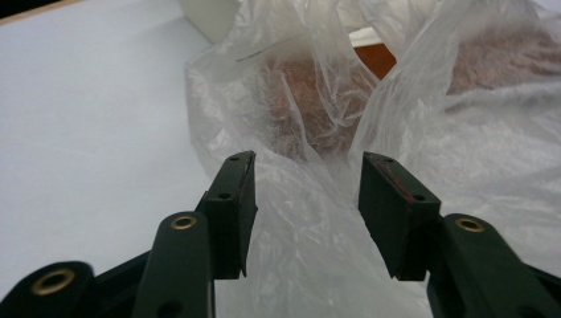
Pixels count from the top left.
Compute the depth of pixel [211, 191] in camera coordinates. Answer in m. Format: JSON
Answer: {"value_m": 0.078}
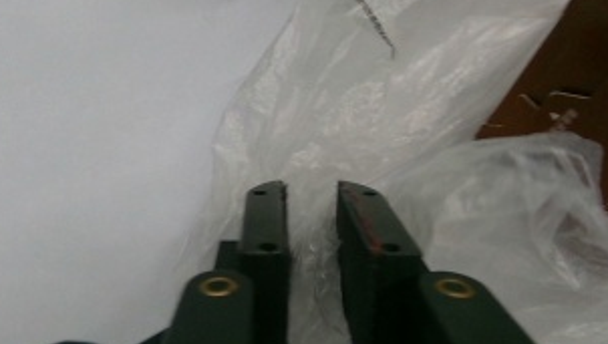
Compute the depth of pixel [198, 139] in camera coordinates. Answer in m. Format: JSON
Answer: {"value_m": 0.130}
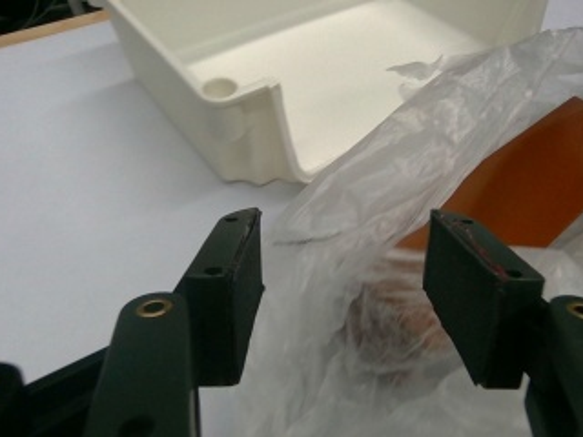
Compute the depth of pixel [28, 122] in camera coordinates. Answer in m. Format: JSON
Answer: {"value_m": 0.286}
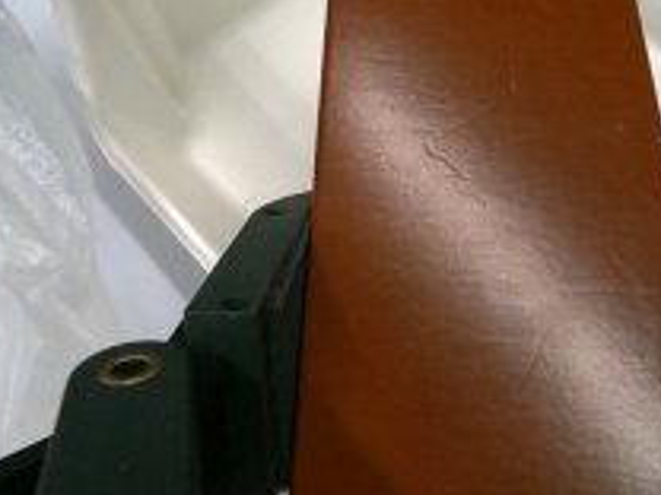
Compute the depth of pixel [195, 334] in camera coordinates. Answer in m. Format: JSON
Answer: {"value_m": 0.074}
